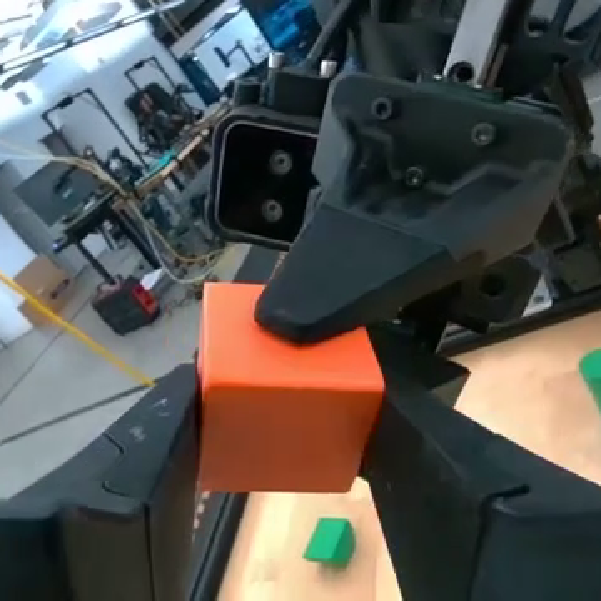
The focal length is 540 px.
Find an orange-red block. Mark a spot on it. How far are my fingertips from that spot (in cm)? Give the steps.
Where the fingertips would meet: pixel (276, 401), depth ≈ 11.0 cm
Orange-red block: pixel (291, 398), depth ≈ 9.2 cm
Forward = object depth − fingertip depth = 9.2 − 11.0 = -1.8 cm
Right of the fingertips ≈ 0.1 cm
Down from the fingertips ≈ -0.4 cm
Straight-line distance = √(forward² + right² + down²) = √((-1.8)² + 0.1² + (-0.4)²) = 1.8 cm
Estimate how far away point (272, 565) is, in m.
0.49
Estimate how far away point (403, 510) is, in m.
0.08
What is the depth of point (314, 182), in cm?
20.0
